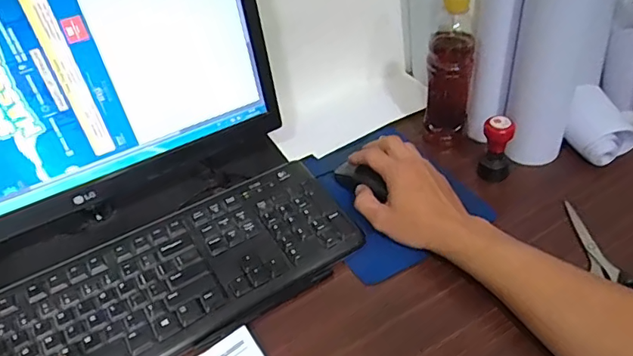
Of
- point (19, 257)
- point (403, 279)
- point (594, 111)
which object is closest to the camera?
point (403, 279)

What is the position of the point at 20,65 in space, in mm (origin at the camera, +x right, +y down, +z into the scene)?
(-242, -92, 439)

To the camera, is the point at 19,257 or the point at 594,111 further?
the point at 594,111

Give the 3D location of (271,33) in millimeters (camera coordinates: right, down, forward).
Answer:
(-57, -185, 665)

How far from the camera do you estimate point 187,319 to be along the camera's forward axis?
0.475 metres

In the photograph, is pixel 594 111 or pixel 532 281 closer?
pixel 532 281

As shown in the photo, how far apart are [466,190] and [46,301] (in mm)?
439

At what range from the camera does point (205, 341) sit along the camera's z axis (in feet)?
1.535

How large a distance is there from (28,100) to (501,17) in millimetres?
471

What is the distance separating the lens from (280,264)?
510mm

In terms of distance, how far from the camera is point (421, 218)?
1.623ft

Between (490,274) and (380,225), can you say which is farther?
(380,225)

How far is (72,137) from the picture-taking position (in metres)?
0.486

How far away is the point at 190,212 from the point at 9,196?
6.47 inches

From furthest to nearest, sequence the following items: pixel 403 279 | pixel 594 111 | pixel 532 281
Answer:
pixel 594 111 → pixel 403 279 → pixel 532 281

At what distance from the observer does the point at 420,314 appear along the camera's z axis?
46.4 cm

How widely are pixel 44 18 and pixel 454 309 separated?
430 millimetres

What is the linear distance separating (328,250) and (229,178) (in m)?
0.192

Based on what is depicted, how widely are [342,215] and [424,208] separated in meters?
0.094

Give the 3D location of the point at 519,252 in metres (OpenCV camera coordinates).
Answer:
(0.182, 0.066, 0.440)

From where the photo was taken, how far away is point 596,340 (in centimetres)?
38.0

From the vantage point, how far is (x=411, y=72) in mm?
779

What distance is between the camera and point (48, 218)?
0.512m
